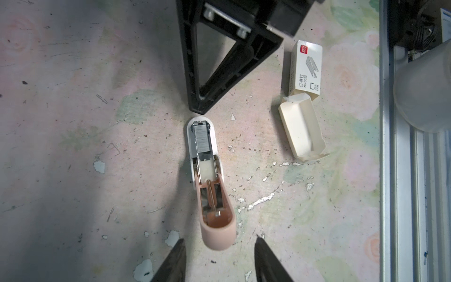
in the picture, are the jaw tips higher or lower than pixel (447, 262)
higher
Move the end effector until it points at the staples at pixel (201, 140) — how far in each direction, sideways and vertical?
left by 0.6 inches, then up by 1.3 inches
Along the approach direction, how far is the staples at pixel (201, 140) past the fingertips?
2.8 inches
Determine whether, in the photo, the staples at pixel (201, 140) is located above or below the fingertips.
above
